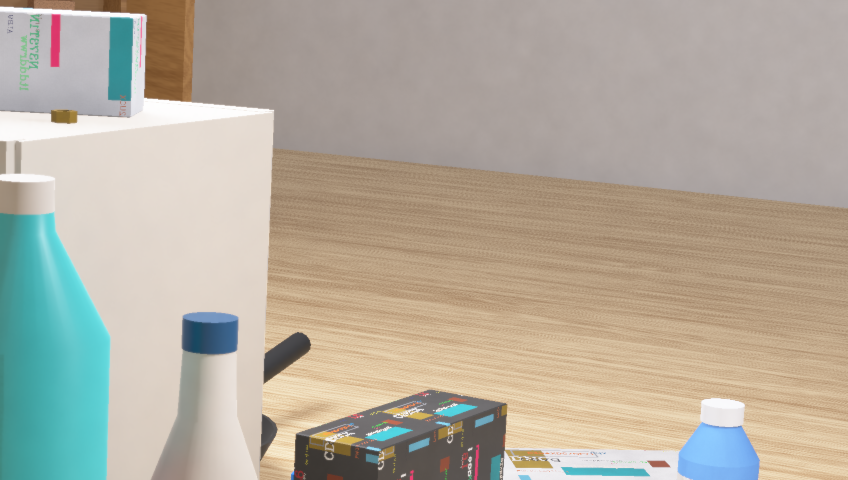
does the bottle located at (x=719, y=445) sit further than 7 feet away from the lens -> No.
closest to cam between the spot at pixel (x=347, y=246) and the spot at pixel (x=46, y=26)? -> The spot at pixel (x=46, y=26).
Check whether the nut located at (x=64, y=116) lies at a greater depth than the spot at pixel (x=594, y=346). -> No.
Work out how far the spot at pixel (x=66, y=420) is from the camera's viewpoint. -> Around 3.1 feet.
